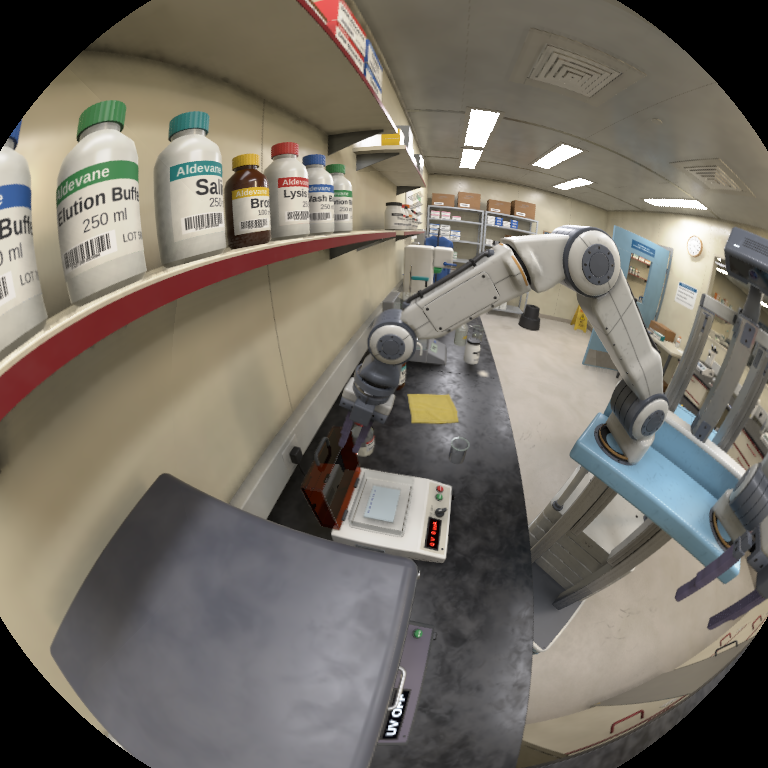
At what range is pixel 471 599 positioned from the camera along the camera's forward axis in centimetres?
45.0

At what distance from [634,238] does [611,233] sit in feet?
6.790

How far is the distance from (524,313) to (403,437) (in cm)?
447.8

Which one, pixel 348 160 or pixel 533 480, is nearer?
pixel 348 160

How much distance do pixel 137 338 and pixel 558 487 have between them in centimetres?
227.7

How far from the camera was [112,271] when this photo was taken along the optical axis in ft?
0.321

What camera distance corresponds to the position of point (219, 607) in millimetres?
119

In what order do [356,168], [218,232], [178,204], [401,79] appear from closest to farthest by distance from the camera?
[178,204], [218,232], [356,168], [401,79]

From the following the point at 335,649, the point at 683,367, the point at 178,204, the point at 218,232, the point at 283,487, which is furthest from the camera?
the point at 283,487

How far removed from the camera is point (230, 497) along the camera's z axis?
1.635 feet

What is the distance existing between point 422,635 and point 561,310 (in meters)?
6.171

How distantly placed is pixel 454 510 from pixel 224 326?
707mm

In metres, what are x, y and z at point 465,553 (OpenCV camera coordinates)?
(0.200, 0.416, 0.554)

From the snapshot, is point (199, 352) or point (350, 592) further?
point (199, 352)

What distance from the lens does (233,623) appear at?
112 millimetres

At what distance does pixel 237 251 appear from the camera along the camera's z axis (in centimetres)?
19.0

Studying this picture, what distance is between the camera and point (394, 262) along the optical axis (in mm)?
2001

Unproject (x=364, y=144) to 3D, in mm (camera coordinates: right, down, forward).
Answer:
(-91, -1120, 915)

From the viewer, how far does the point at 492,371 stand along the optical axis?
129.9 centimetres

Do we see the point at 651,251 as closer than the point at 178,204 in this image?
No

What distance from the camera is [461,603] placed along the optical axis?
1.459ft

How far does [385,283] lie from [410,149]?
0.941 m

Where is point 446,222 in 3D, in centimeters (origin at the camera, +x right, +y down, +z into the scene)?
(120.7, -311.9, 449.5)
